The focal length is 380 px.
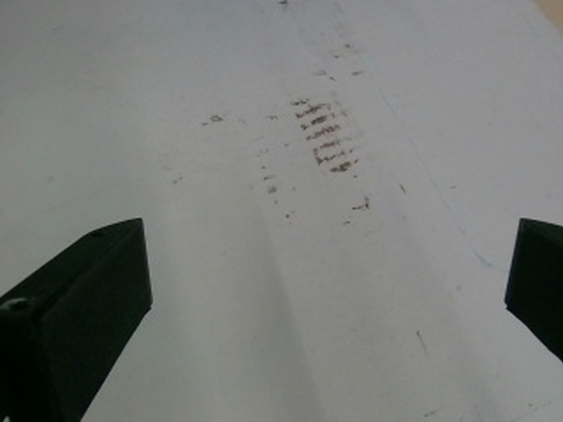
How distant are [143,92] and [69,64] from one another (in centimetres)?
6.8

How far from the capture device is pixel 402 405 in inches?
8.72

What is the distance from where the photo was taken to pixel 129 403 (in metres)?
0.22

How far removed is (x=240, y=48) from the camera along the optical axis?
327 millimetres

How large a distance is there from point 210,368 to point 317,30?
0.29 meters

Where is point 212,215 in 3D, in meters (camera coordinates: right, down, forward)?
(-0.047, 0.003, 0.265)

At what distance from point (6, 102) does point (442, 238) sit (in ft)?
1.11

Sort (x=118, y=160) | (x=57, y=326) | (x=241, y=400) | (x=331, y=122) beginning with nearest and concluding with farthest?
(x=57, y=326) < (x=241, y=400) < (x=118, y=160) < (x=331, y=122)

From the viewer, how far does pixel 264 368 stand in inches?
8.93

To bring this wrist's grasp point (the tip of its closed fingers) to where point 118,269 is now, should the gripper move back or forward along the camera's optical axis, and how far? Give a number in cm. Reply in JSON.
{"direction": "back", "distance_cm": 3.1}

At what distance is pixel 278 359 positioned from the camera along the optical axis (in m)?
0.23

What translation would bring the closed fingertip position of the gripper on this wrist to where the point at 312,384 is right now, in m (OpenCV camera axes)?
(0.006, 0.096, 0.112)

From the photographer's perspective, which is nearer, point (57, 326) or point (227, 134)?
point (57, 326)

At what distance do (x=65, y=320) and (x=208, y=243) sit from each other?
192 mm

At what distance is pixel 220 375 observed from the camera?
0.737 ft

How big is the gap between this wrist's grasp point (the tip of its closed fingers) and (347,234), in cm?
15.5

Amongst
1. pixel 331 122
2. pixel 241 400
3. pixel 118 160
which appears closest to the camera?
pixel 241 400

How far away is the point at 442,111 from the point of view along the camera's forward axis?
1.019 feet

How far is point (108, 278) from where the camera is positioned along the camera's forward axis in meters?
0.08

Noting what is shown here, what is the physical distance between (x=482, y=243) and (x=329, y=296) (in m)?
0.12

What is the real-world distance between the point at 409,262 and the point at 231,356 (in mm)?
130

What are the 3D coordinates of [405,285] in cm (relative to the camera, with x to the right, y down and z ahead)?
(8.2, 4.9, 25.0)

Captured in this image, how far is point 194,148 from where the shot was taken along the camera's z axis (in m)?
0.28

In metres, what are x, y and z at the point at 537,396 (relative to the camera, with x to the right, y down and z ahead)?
(0.156, 0.113, 0.226)

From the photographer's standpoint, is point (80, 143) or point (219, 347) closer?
point (219, 347)

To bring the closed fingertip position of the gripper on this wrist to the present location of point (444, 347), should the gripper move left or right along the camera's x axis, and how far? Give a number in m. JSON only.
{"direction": "right", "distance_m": 0.090}

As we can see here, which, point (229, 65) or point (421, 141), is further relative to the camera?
point (229, 65)
